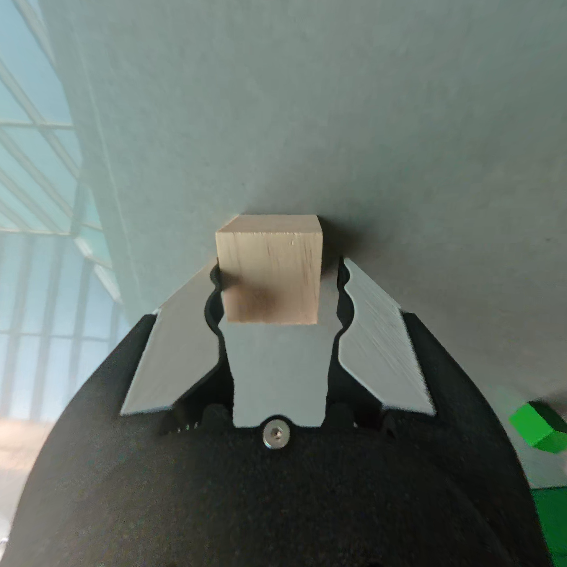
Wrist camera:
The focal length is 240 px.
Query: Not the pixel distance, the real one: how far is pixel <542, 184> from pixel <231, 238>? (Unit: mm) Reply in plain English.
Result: Close to 180 millimeters.
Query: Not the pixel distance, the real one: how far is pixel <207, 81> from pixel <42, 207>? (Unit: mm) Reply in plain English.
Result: Close to 139 millimeters.
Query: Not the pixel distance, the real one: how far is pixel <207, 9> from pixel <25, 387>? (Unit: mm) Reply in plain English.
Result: Close to 352 millimeters.
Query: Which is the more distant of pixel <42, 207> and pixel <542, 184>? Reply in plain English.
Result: Pixel <42, 207> lies farther out.
